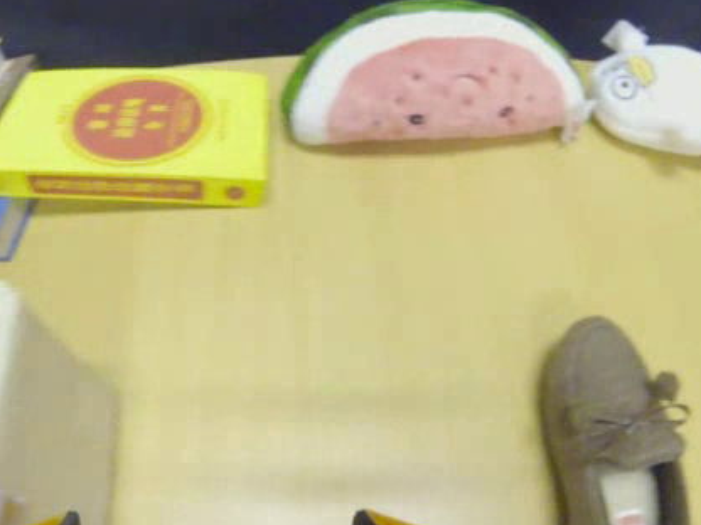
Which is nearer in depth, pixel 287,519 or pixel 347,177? Pixel 287,519
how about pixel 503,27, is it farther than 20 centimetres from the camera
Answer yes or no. Yes
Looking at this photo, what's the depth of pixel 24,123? Around 43.1 centimetres
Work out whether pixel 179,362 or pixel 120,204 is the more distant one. Pixel 120,204
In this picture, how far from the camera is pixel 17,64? Around 50.5 centimetres
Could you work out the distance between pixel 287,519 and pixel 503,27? Around 49.8 centimetres
